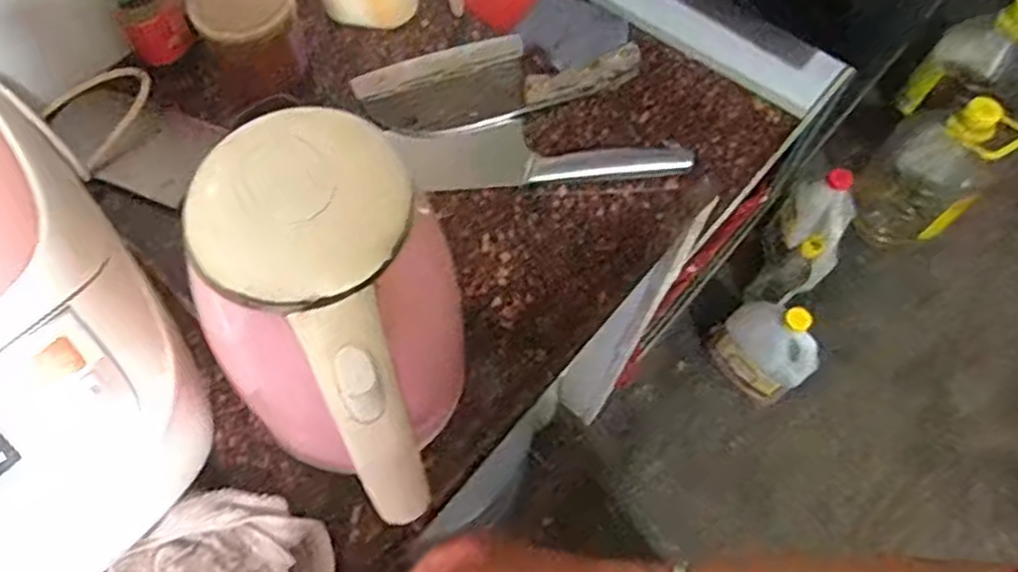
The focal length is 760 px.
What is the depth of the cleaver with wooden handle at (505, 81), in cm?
66.4
